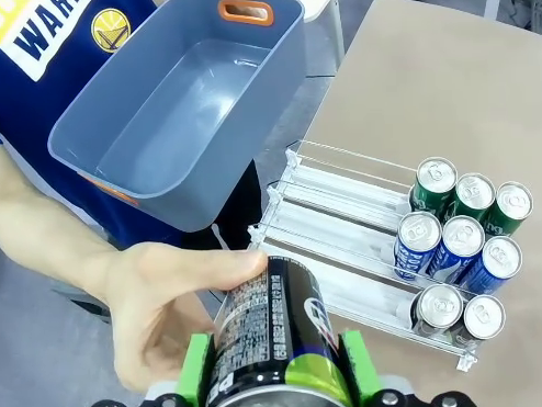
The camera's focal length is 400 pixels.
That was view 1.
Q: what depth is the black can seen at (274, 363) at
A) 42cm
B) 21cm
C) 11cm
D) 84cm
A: C
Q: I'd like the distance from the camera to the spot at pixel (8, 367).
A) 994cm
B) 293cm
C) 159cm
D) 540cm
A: C
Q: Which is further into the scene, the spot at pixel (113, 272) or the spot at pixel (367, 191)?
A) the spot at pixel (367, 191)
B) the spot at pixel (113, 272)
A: A
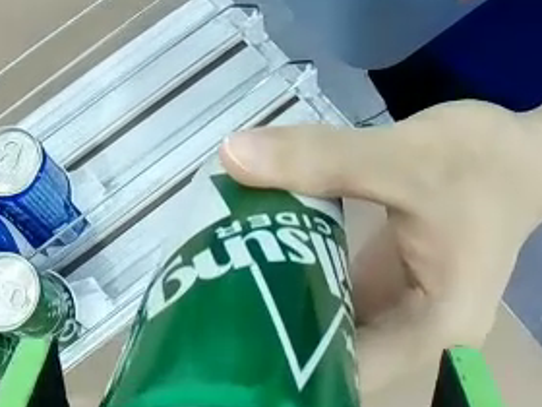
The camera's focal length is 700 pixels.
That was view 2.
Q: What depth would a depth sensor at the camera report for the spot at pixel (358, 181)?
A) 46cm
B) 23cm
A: B
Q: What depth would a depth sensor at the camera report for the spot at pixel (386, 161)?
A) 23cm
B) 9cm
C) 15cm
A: A
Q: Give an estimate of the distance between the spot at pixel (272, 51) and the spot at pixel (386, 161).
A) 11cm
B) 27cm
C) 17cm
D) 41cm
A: D
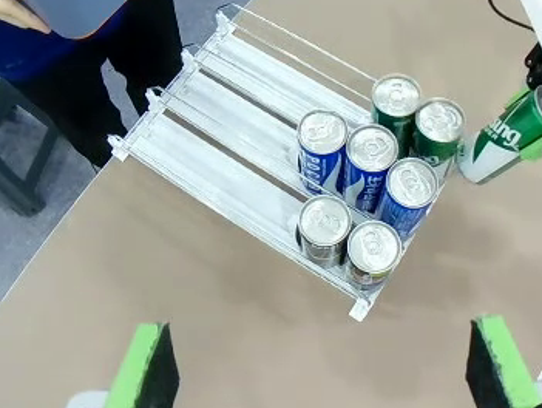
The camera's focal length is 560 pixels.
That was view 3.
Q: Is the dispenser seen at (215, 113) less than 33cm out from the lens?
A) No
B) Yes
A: A
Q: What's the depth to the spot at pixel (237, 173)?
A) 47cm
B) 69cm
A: B
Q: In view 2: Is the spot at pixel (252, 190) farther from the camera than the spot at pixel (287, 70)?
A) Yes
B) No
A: B
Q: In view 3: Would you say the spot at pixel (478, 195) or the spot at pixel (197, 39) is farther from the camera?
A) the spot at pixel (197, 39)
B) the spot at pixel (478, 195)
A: A
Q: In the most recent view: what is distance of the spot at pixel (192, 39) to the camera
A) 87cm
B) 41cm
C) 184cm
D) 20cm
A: C
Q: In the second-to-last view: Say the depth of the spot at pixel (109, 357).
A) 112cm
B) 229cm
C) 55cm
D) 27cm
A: C
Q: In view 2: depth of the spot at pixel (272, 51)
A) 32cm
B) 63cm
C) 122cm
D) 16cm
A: B
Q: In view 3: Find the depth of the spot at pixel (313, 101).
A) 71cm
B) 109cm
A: A
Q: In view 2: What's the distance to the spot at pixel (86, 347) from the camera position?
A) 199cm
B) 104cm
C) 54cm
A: C
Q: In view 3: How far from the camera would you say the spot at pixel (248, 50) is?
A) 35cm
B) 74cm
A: B
